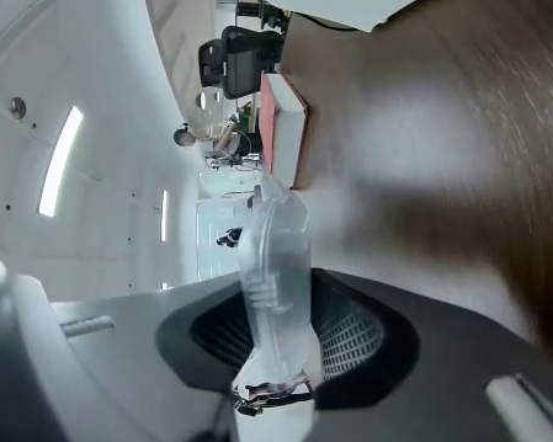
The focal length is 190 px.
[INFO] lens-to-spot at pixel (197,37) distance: 458 cm.
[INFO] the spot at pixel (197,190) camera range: 544 cm.
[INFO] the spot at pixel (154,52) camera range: 176 cm.
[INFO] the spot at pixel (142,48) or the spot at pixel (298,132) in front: The spot at pixel (298,132).
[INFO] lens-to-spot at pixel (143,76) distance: 214 cm.
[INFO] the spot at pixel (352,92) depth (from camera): 13 cm.
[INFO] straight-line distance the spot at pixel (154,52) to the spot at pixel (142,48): 20 cm.
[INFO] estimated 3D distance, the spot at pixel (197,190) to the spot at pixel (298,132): 577 cm.
